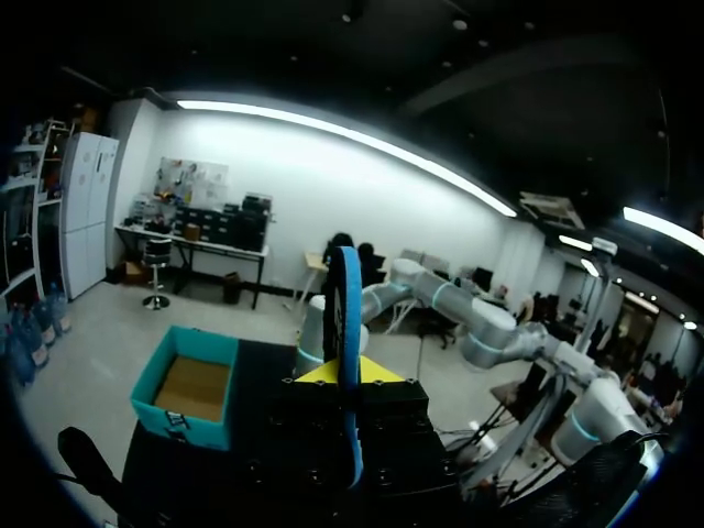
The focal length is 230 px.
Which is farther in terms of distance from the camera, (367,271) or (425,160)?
(425,160)

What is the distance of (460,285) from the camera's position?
2797 millimetres

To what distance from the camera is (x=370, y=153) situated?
317.8cm

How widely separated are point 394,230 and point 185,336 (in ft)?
10.921

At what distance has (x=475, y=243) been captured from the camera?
4175 millimetres

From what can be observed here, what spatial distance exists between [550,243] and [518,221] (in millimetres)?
1984

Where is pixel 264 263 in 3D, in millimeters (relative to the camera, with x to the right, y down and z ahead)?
(-1282, -95, 3207)

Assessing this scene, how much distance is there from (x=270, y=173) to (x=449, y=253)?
3.318m

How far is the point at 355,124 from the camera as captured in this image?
262.1cm

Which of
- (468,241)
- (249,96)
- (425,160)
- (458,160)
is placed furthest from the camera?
(468,241)

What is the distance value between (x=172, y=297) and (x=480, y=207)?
17.508ft

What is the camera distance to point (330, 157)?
3042 mm

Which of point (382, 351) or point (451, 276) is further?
point (451, 276)

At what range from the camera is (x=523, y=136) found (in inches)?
84.92

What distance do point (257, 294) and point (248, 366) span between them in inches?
93.06

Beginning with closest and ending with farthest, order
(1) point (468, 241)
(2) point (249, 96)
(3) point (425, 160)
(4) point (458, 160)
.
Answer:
(2) point (249, 96), (3) point (425, 160), (4) point (458, 160), (1) point (468, 241)

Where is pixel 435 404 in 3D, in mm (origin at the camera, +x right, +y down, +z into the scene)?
(805, 1316, 1905)

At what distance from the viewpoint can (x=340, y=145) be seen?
3025 millimetres

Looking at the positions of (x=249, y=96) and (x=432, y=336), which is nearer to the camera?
(x=249, y=96)

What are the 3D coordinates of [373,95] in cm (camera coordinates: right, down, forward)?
(28.0, -239.0, 251.3)

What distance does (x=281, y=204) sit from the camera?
3028 mm

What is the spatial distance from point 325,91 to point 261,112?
0.867 m

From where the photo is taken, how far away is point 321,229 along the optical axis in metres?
3.304
